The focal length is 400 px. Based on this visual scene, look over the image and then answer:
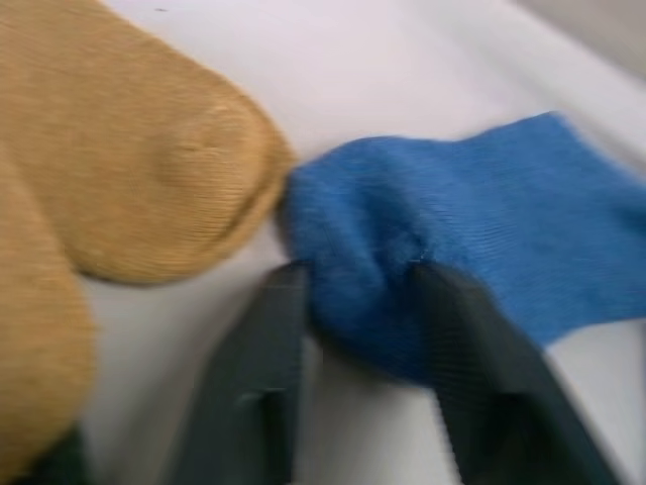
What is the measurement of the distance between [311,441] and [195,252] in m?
0.048

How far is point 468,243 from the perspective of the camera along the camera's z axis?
11.6 centimetres

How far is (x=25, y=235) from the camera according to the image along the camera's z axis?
77 millimetres

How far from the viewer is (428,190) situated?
0.391ft

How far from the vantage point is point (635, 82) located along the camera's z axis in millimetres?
222

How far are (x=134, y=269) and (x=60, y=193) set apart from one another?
0.025 m

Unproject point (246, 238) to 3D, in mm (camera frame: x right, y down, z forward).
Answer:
(-18, -1, 98)

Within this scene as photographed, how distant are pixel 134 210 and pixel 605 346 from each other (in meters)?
0.130

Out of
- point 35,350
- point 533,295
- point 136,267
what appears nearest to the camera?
point 35,350

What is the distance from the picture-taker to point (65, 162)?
3.64 inches

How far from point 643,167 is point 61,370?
0.214m

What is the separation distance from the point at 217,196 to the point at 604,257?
0.466ft

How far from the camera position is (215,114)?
10.3cm

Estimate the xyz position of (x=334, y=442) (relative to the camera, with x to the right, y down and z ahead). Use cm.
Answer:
(0.2, 4.0, 8.1)

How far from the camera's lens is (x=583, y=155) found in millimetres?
186

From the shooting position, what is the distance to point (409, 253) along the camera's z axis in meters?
0.104

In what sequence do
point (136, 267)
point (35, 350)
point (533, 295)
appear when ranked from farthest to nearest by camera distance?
point (533, 295), point (136, 267), point (35, 350)

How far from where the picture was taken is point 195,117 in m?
0.103

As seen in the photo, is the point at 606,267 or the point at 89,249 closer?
the point at 89,249

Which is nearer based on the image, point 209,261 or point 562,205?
point 209,261

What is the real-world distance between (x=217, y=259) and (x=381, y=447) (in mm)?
54

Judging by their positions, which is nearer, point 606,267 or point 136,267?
point 136,267

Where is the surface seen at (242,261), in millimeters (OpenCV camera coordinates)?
(-19, 4, 96)
